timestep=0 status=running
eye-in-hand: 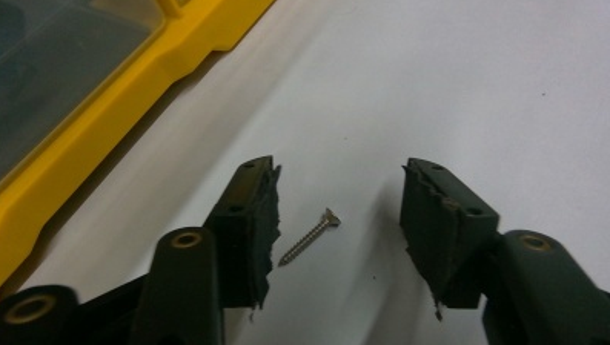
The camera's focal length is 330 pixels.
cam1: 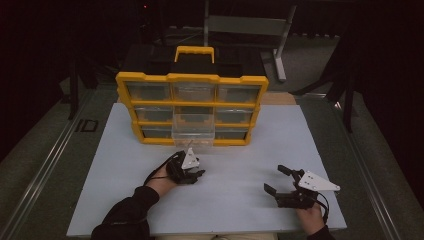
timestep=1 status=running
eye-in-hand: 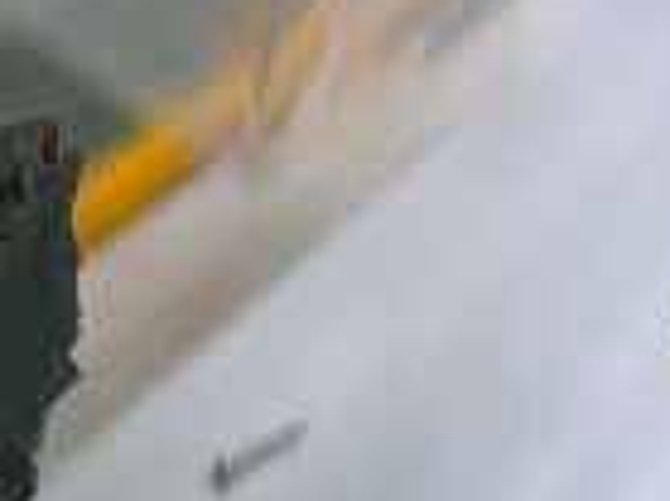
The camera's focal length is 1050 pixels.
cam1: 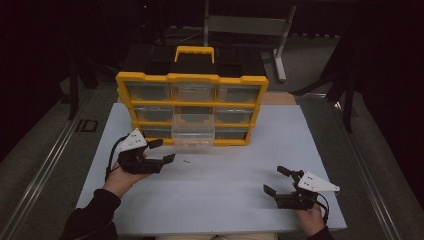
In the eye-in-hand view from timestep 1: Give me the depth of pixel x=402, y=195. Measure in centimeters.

around 30.8 cm

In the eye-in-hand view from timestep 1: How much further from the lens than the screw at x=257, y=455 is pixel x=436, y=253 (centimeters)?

around 4.8 cm

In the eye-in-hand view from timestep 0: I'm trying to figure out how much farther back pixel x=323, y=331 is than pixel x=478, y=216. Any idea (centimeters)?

around 3.2 cm

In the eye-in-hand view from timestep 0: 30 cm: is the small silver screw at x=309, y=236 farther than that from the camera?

no

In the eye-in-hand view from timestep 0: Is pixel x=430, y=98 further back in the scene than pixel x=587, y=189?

yes

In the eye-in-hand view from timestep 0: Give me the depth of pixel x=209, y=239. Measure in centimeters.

around 6.7 cm

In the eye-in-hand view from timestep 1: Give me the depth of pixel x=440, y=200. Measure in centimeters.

around 31.0 cm

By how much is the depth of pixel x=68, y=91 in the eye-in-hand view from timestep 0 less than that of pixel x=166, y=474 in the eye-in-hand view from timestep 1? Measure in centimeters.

12.0 cm

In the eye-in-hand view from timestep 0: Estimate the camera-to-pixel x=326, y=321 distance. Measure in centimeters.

around 10.1 cm

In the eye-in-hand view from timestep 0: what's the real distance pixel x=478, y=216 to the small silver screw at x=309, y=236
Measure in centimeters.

around 5.8 cm

